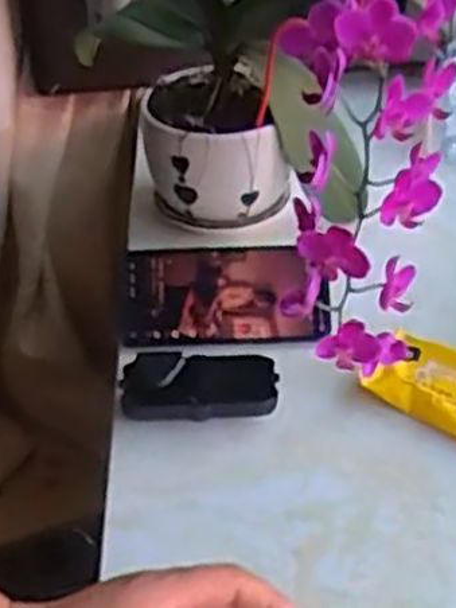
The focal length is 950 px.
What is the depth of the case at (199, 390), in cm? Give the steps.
Edges: (121, 386), (277, 386)
Actual size ≈ 11.2 cm
Size in pixels = 277 − 121 = 156 px
Depth = focal length × actual size ÷ size in pixels = 950 × 11.2 ÷ 156 = 68.2 cm
